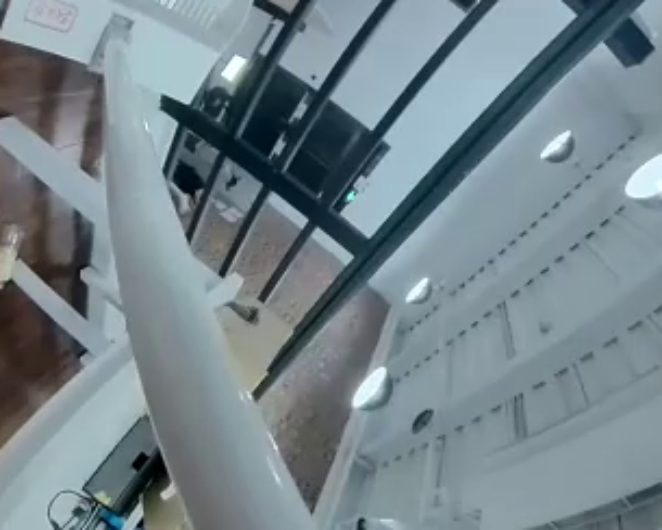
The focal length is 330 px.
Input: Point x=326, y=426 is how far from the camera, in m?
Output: 3.650 m
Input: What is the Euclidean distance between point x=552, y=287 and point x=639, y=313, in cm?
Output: 114.0 cm
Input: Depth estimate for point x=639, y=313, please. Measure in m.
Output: 2.026 m
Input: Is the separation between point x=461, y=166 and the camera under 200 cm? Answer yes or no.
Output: Yes
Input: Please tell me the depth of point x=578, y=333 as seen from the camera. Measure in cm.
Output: 232.1 cm
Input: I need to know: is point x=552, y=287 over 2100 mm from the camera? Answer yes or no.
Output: Yes
